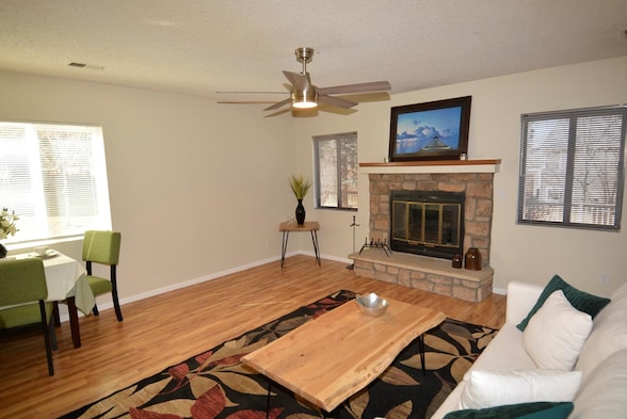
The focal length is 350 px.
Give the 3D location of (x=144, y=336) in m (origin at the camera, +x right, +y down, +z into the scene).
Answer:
(-1.66, 1.25, 3.37)

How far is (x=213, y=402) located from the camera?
2.37 meters

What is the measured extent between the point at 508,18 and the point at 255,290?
152 inches

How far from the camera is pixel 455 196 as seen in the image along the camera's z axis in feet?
14.8

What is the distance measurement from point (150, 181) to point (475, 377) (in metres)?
4.20

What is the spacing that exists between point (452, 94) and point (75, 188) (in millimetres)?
4679

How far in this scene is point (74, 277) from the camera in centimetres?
307

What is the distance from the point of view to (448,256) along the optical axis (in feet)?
15.2

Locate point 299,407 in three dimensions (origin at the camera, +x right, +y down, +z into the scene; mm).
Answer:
(-98, 1329, 2316)

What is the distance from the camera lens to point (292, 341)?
223 centimetres

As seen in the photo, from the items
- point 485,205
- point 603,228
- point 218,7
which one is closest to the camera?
point 218,7

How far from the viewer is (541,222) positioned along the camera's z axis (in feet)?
13.2

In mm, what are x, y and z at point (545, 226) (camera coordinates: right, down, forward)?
(2618, 194, 3987)

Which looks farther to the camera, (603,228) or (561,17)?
(603,228)

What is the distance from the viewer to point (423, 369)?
267 centimetres

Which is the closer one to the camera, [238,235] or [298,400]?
[298,400]

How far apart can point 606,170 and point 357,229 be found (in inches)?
124

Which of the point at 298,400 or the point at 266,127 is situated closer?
the point at 298,400

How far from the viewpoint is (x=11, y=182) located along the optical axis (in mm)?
3460

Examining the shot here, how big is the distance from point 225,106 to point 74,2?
3.24m

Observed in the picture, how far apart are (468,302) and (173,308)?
3447 millimetres

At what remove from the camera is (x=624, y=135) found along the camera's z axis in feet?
11.4

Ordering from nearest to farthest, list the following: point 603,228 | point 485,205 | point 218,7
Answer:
point 218,7
point 603,228
point 485,205
